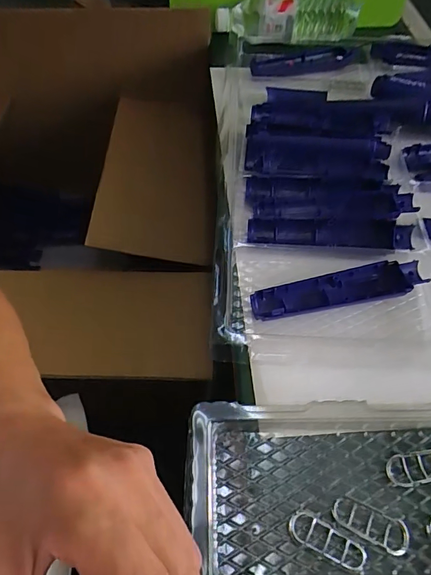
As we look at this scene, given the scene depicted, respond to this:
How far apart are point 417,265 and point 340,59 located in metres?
0.423

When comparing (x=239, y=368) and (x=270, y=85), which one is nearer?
(x=239, y=368)

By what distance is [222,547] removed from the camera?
284 millimetres

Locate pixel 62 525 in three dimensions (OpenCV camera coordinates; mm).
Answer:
(-57, 89, 154)

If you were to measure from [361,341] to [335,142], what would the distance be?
26.9 cm

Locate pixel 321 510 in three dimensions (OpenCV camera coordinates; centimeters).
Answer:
(7.8, 16.3, 30.2)

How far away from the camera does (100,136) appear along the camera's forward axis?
0.919 m

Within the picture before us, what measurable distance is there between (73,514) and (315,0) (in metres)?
0.829

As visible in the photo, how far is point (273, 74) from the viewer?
635mm

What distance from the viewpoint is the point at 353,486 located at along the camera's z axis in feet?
1.018

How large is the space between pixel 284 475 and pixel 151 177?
745 millimetres

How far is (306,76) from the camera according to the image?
64.3cm

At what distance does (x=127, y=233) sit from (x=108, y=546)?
3.033 feet

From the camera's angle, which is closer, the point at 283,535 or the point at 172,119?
the point at 283,535

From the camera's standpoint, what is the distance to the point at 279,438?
0.327 meters

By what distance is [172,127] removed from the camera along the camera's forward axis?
0.798 metres

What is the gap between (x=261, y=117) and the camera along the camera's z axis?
51.8 centimetres

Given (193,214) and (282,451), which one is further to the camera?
(193,214)

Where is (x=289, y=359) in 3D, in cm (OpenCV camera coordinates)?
(6.6, 6.4, 36.7)

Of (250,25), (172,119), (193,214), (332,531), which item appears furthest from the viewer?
(193,214)

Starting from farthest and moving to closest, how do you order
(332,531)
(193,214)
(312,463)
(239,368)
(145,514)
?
(193,214) → (239,368) → (312,463) → (332,531) → (145,514)

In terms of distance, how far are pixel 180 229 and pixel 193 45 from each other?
40.4 centimetres

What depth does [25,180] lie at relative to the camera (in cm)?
103.3
